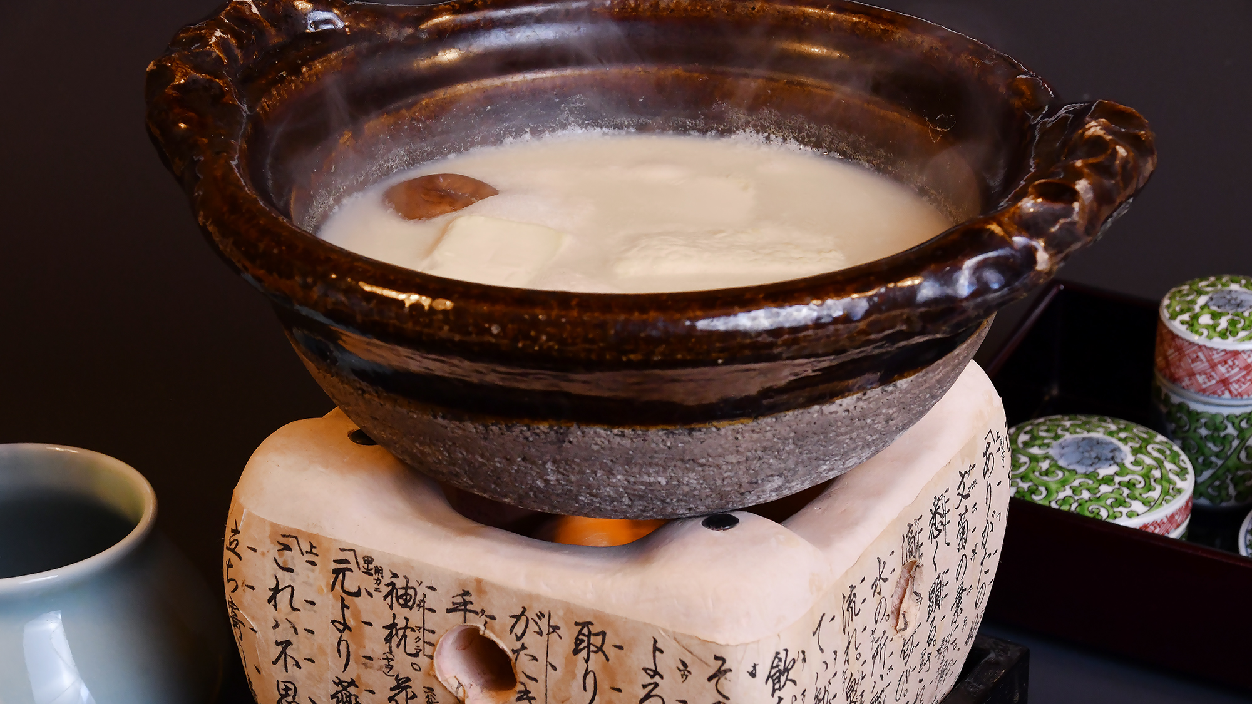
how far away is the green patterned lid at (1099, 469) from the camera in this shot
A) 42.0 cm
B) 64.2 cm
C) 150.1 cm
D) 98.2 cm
B
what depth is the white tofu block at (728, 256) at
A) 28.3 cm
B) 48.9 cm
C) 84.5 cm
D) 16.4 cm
B
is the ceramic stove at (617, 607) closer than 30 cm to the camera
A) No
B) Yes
A
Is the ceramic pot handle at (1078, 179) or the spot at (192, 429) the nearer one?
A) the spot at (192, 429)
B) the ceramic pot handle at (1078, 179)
B
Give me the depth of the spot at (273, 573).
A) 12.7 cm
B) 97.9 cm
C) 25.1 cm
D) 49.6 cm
D
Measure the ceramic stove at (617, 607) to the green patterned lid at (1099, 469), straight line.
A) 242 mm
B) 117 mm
A
